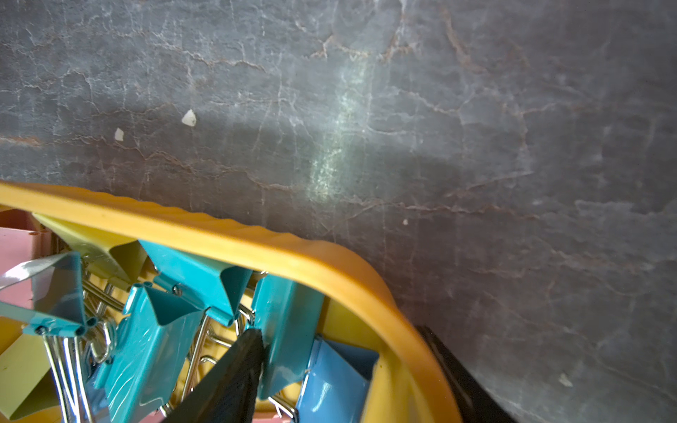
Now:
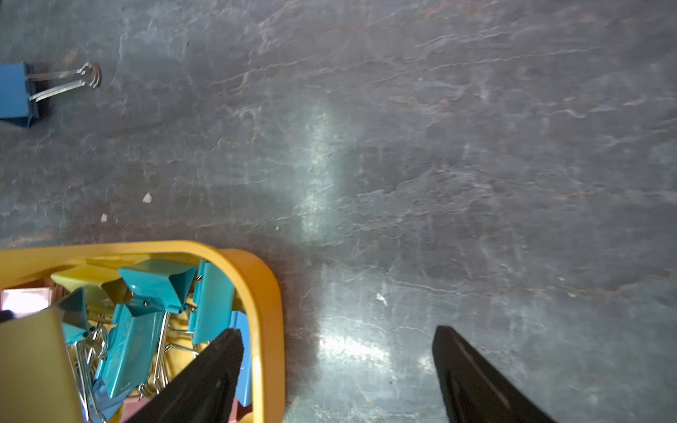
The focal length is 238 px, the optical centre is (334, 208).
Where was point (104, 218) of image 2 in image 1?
[119, 135]
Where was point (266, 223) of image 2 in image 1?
[387, 209]
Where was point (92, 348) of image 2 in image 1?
[90, 342]
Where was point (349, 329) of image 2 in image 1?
hidden
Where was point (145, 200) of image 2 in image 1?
[186, 121]
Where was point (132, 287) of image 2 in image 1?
[159, 266]
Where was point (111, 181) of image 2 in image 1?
[134, 76]
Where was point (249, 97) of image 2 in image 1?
out of view
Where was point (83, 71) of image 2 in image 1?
out of view
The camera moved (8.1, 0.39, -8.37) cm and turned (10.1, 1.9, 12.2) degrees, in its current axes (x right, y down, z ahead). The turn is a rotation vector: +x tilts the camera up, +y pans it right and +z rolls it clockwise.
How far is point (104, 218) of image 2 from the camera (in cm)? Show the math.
Same point in image 1: (119, 135)
Lens distortion: small
Corrected for the turn = (119, 135) rotated by (-10.1, -1.9, -12.2) degrees = (103, 225)
Parallax in y = 225 - 218 = 7 px, too small to triangulate
Estimated depth ≈ 22.4 cm
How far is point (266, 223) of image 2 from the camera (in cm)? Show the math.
Same point in image 1: (387, 209)
Lens distortion: small
Corrected for the turn = (387, 209) rotated by (-10.1, -1.9, -12.2) degrees = (383, 240)
Parallax in x = 383 - 266 = 117 px
Pixels from centre = 383 - 334 = 49 px
Depth = (focal length · move right - pixels from centre · move ahead) / parallax = (238 · 8.1 - 49 · (-8.37)) / 117 = (1927.8 - (-410.13)) / 117 = 2337.93 / 117 = 20.0 cm
